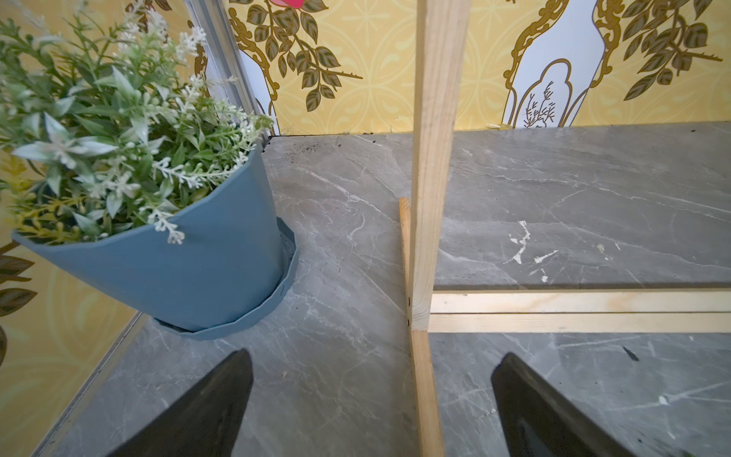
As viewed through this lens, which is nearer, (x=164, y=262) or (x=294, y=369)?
(x=164, y=262)

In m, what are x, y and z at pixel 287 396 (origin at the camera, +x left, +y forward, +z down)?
(0.057, 0.181, 0.116)

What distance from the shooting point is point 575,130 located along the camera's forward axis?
41.3 cm

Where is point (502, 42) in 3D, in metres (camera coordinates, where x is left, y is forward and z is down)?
(-0.208, 0.391, -0.258)

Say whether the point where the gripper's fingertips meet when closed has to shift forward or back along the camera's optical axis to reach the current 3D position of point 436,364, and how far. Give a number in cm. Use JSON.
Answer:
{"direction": "forward", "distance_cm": 9.4}

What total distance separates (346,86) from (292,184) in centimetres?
20.2

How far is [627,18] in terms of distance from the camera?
14.29 inches

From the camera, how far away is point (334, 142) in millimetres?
449

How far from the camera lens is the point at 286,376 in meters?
0.190

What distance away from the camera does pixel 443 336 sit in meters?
0.203

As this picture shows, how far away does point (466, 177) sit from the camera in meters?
0.347

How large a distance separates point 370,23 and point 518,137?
0.285 meters

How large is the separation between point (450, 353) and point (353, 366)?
7.4 centimetres

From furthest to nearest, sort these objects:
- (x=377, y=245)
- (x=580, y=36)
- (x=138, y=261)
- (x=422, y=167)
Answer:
(x=580, y=36), (x=377, y=245), (x=138, y=261), (x=422, y=167)

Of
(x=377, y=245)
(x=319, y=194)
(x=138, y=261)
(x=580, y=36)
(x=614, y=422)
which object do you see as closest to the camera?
(x=138, y=261)

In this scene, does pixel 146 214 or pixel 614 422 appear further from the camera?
pixel 614 422

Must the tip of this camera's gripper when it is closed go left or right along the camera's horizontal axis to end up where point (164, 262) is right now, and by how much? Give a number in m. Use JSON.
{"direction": "left", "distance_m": 0.112}

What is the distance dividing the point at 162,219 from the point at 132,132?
4.9 centimetres

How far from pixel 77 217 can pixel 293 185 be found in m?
0.240

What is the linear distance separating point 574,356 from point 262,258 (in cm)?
24.2

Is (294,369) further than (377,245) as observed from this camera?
No

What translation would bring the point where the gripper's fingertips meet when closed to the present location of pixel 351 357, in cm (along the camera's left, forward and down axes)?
(1.2, 10.1, 4.7)

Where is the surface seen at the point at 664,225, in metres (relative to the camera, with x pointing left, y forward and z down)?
(-0.309, 0.264, 0.004)

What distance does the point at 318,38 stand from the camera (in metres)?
0.408

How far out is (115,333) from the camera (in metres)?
0.255

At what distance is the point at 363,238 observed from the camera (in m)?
0.283

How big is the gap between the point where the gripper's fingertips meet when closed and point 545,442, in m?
0.054
